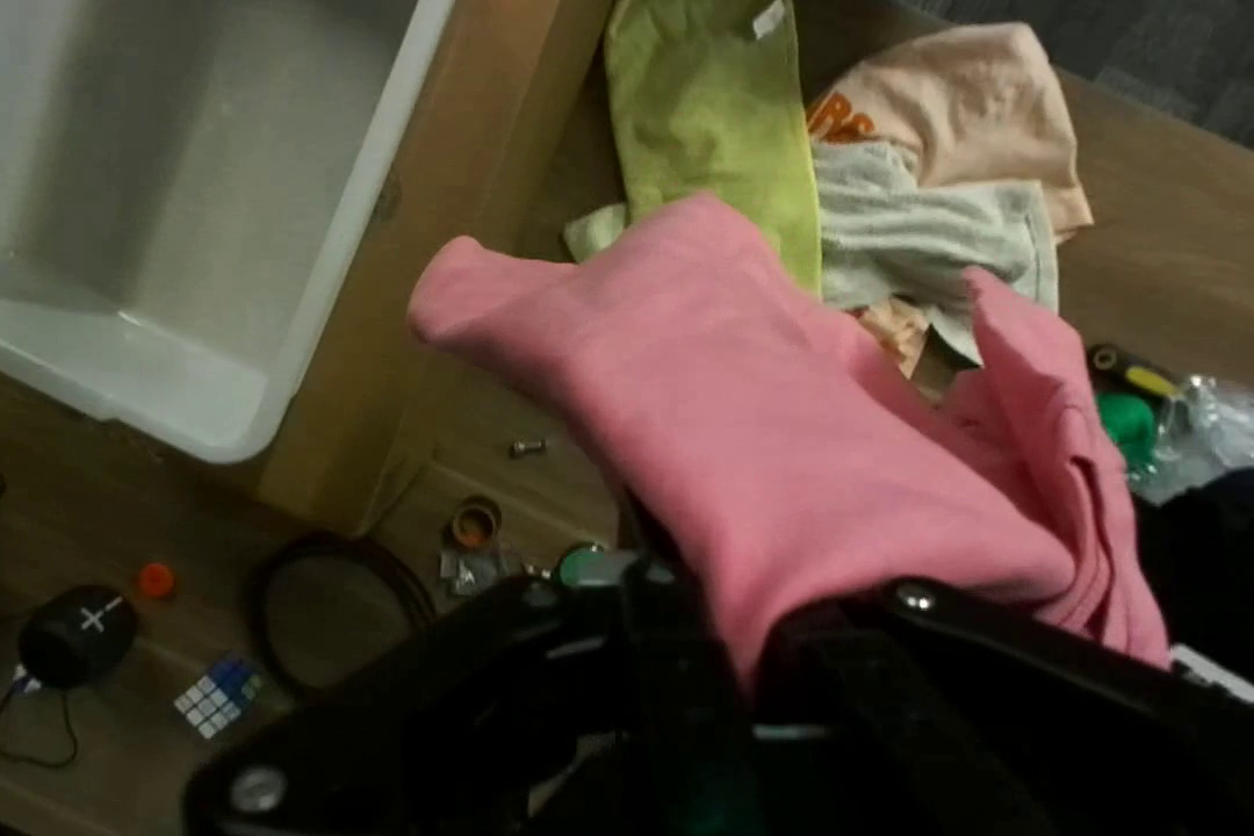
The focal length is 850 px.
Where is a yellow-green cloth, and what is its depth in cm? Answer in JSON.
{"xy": [704, 79], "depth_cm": 73.5}
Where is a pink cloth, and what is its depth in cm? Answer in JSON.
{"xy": [828, 489], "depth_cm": 13.3}
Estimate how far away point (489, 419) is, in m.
0.837
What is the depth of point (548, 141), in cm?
69.3
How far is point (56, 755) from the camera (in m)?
1.002
